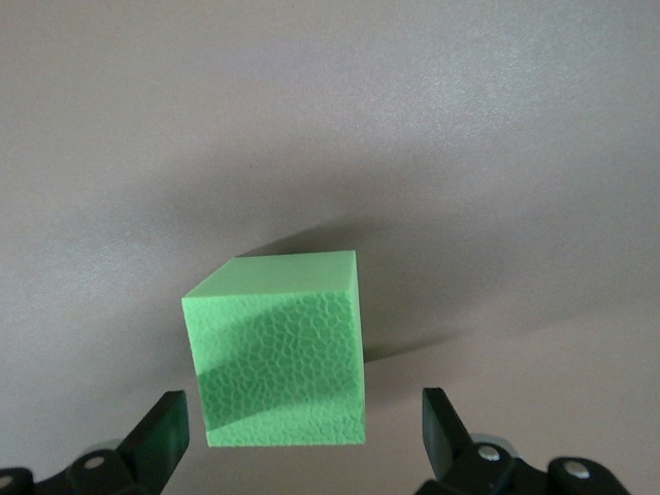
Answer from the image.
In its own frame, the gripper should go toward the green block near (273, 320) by 1 cm to the left and 4 cm up.
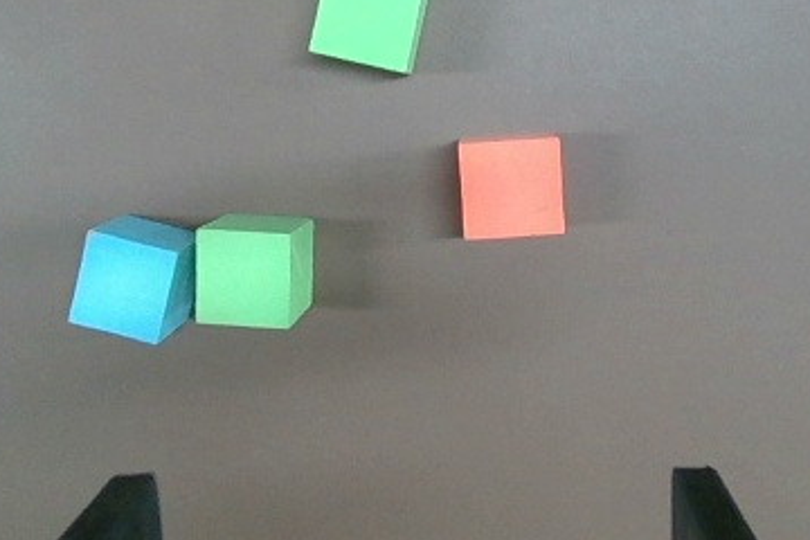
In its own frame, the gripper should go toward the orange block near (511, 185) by 4 cm to the right and 1 cm up.
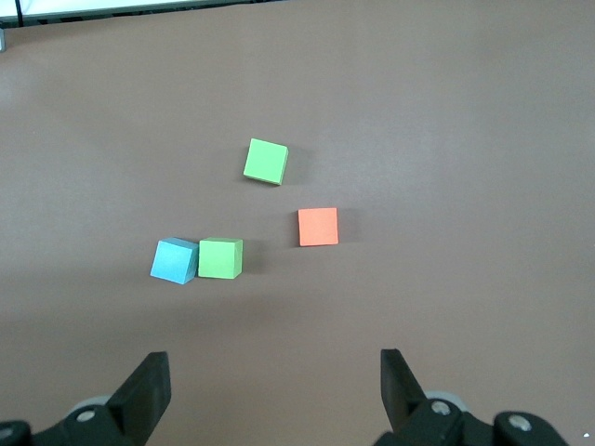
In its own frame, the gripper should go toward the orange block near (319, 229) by 5 cm to the right and 0 cm up.
